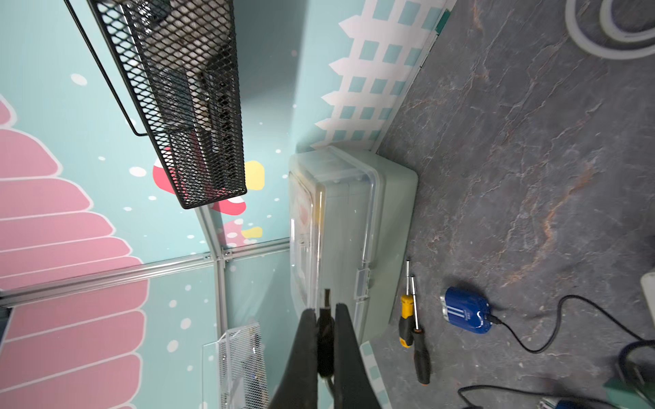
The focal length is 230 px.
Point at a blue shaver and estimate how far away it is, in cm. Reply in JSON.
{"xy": [467, 308], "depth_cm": 34.7}
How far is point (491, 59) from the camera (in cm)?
30.8
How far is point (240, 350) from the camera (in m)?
0.563
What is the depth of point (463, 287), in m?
0.382
